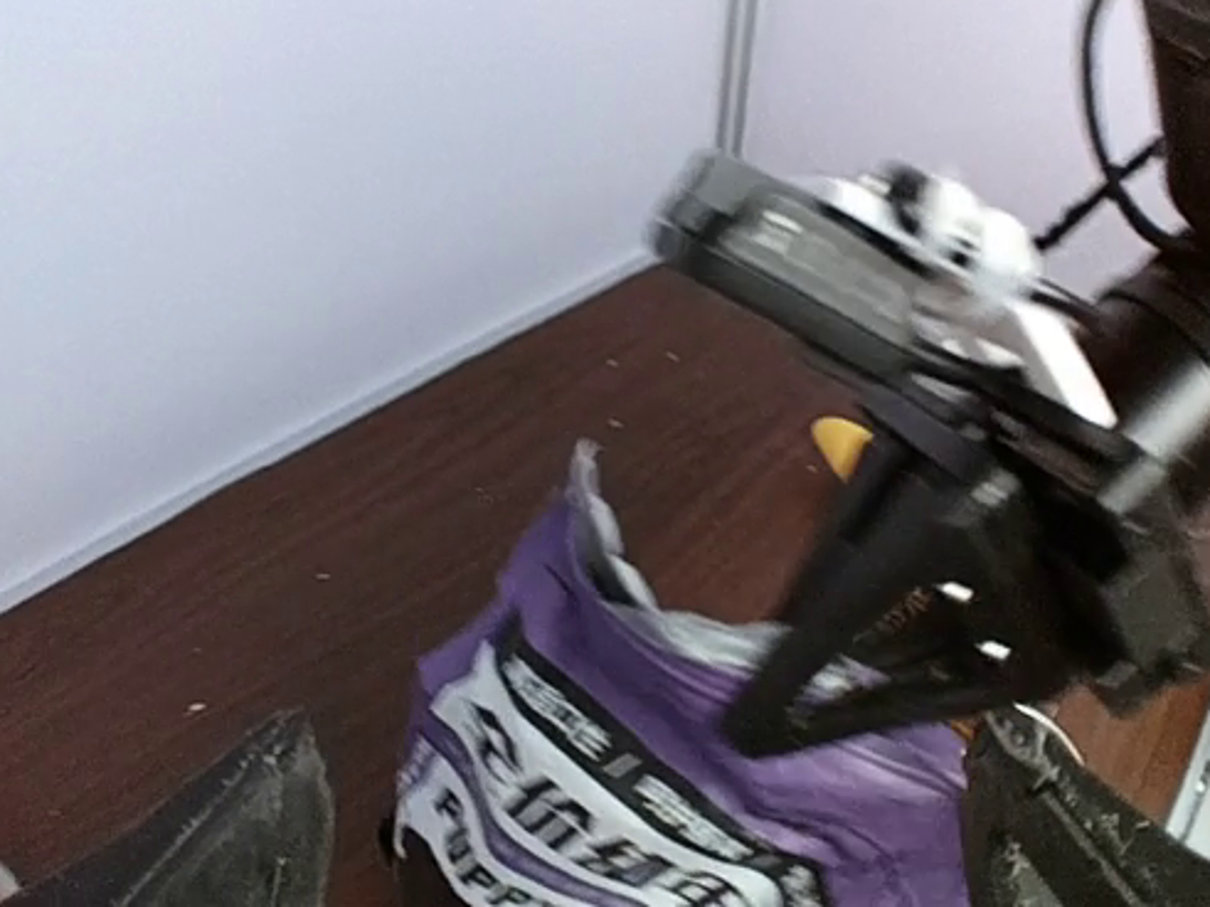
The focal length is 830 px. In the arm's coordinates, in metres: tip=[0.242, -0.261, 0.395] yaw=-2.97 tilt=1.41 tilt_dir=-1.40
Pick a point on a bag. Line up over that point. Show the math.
Bag: pixel (666, 784)
Spot straight below the gripper: below the picture
Offset right in the picture: about 0.010 m
Offset up in the picture: about 0.050 m
Picture right, in the arm's axes = (cos(yaw), sin(yaw)) = (cos(-2.97), sin(-2.97)) = (-0.985, -0.171)
Picture up, in the arm's axes = (-sin(yaw), cos(yaw)) = (0.171, -0.985)
Move = offset right * picture right + offset up * picture up = 0.010 * (-0.985, -0.171) + 0.050 * (0.171, -0.985) = (-0.001, -0.051) m
New position = tip + move = (0.242, -0.261) + (-0.001, -0.051) = (0.241, -0.312) m
Distance to move = sqrt((-0.001)^2 + (-0.051)^2) = 0.051 m
Lined up to begin with (within 0.02 m)? 0.051 >= 0.02, so no
